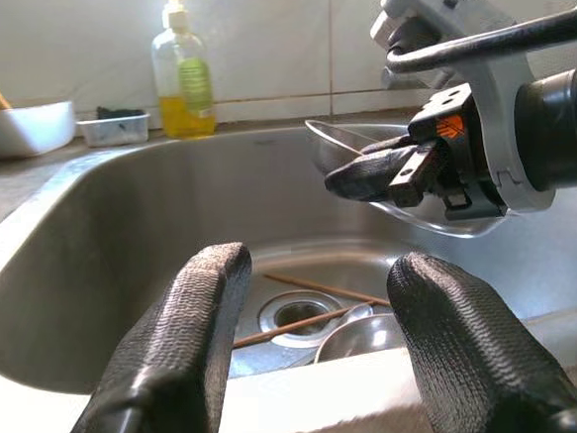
Which is farther away in this picture, point (184, 80) or point (492, 343)? Tell me briefly. Ranking point (184, 80) and point (492, 343) by depth, the farther comes out as point (184, 80).
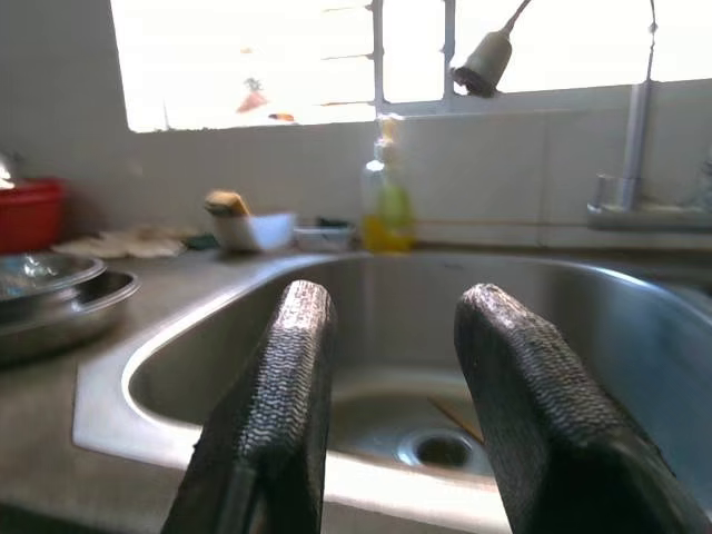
Which is farther away in this picture, point (176, 42) or point (302, 297)? Tell me briefly. Ranking point (176, 42) and point (302, 297) by depth, the farther comes out as point (176, 42).
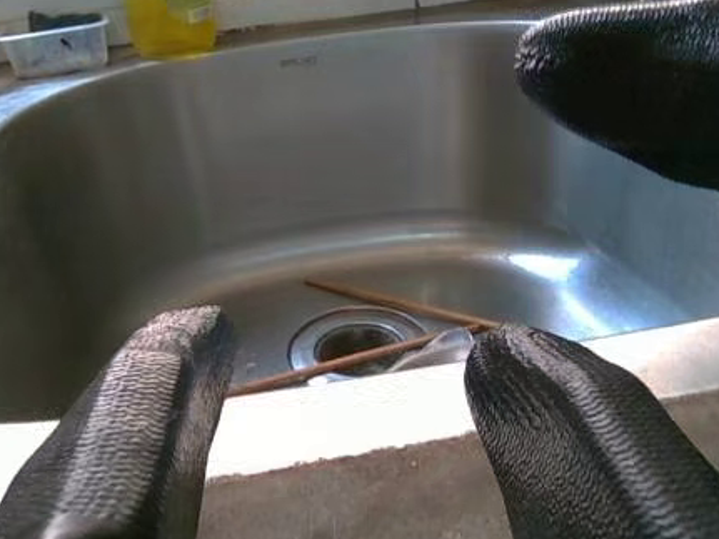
Which is farther away in this picture, point (67, 302) or point (226, 301)? Tell me briefly. Ranking point (67, 302) and point (226, 301) by depth, the farther comes out as point (226, 301).
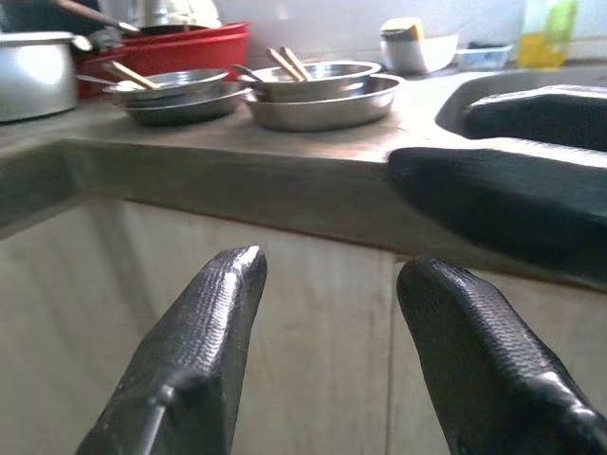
Which is farther away in this picture, point (485, 356) or point (311, 403)? Tell me briefly. Ranking point (485, 356) and point (311, 403) by depth, the farther comes out as point (311, 403).
